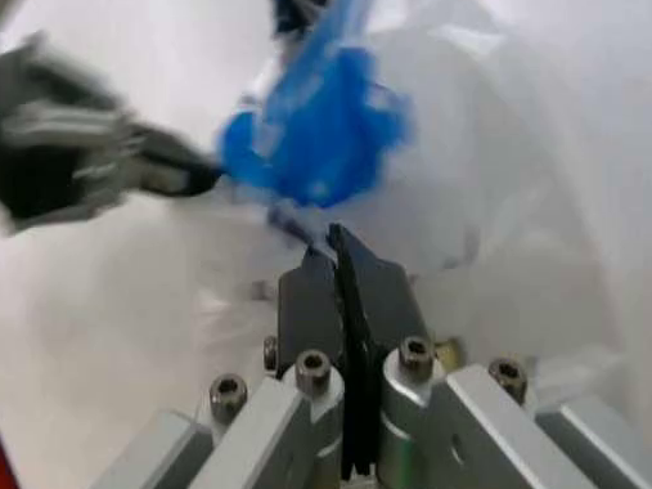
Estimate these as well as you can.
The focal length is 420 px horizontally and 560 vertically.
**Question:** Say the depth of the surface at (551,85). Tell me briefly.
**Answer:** The surface at (551,85) is at a depth of 33.1 cm.

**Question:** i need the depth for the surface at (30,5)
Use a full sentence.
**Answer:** The range from the camera to the surface at (30,5) is 47.2 cm.

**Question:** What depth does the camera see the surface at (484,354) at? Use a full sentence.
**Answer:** The surface at (484,354) has a depth from the camera of 34.7 cm.

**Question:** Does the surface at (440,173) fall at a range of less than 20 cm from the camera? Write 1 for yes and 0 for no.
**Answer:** 0

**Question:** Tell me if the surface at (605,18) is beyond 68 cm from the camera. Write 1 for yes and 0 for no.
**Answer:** 0

